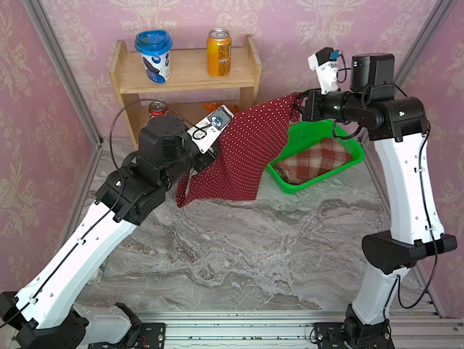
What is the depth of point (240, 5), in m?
0.84
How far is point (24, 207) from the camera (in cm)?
80.8
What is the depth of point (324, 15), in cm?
85.9
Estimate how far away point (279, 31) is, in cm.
90.1
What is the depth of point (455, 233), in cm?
80.0
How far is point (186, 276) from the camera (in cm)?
86.3
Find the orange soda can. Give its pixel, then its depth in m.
(219, 41), 0.702 m
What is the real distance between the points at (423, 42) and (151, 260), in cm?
110.4
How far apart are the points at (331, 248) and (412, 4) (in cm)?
78.2
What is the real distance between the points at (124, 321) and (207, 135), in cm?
46.4
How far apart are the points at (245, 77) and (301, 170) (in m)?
0.44
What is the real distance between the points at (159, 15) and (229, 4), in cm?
21.9
